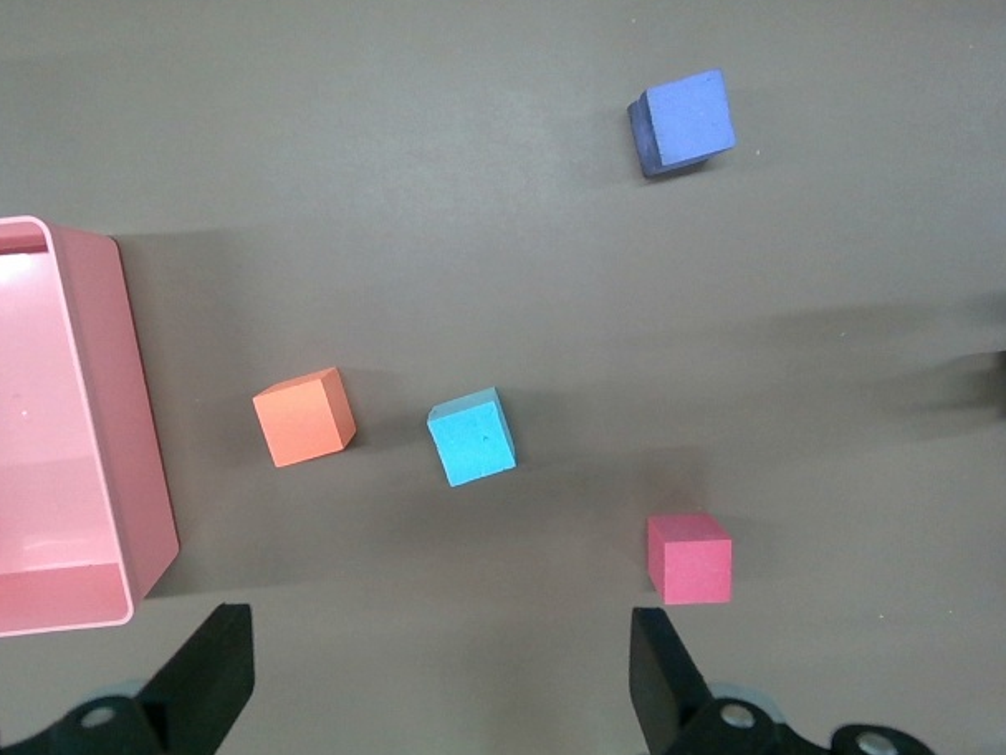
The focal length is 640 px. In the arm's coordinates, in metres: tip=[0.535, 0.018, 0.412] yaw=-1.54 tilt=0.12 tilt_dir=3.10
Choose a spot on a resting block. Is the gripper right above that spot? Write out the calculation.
Resting block: at (680, 120)
Spot straight below the gripper: (477, 354)
Error right in the picture ≈ 0.159 m
Error up in the picture ≈ 0.185 m
Picture right, in the arm's axes = (cos(yaw), sin(yaw)) = (cos(-1.54), sin(-1.54)) = (0.031, -1.000)
Picture up, in the arm's axes = (-sin(yaw), cos(yaw)) = (1.000, 0.031)
Move = error right × picture right + error up × picture up = 0.159 × (0.031, -1.000) + 0.185 × (1.000, 0.031) = (0.190, -0.153) m
New position = tip + move = (0.535, 0.018) + (0.190, -0.153) = (0.725, -0.135) m
Length of the move = √(0.190² + (-0.153)²) = 0.244 m
Lined up (within 0.02 m)? 0.244 ≥ 0.02, so no
